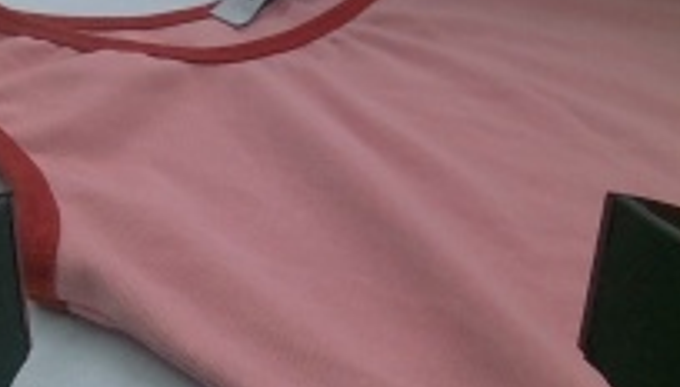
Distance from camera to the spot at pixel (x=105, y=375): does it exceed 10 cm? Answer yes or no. Yes.
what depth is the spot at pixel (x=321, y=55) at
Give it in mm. 261 mm.
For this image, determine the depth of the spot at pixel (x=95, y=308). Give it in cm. 15.5 cm.
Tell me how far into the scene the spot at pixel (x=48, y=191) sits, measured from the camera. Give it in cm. 16.7 cm.
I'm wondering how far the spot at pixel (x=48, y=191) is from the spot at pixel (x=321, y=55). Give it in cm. 12.3 cm.
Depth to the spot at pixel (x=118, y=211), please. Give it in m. 0.182 m.
